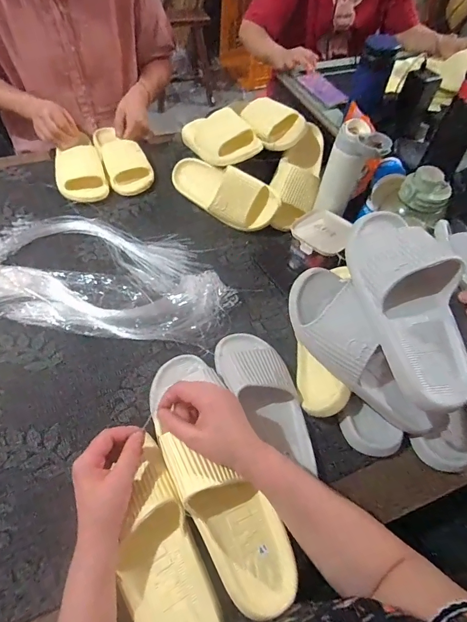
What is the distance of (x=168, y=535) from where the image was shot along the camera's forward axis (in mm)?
448

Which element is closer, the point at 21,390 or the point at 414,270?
the point at 414,270

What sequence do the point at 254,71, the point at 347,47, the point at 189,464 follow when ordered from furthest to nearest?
1. the point at 254,71
2. the point at 347,47
3. the point at 189,464

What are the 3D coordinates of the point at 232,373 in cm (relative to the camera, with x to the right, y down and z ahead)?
(-0.2, 9.4, 56.4)

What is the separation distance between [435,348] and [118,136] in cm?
80.1

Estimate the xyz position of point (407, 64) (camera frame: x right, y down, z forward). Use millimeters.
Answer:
(348, -494, 768)

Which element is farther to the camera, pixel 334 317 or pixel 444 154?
pixel 444 154

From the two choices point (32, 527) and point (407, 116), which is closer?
point (32, 527)

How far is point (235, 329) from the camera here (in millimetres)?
650

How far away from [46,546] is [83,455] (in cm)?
13.5

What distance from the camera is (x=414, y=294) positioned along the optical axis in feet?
1.529

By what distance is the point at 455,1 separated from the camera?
1.830 m

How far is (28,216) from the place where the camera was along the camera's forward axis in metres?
0.763

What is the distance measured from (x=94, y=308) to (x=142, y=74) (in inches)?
27.47

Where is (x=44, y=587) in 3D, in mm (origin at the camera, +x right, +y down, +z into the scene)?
(-218, 318, 420)

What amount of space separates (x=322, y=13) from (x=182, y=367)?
118.0 centimetres

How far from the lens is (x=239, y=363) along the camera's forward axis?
577mm

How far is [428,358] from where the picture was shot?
44.4 cm

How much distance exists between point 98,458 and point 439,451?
45.9 cm

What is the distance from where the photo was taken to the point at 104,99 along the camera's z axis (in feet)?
3.122

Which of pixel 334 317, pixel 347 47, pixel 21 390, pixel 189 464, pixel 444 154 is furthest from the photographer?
pixel 347 47

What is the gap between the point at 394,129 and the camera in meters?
0.861

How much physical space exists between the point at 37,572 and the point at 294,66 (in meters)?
1.124
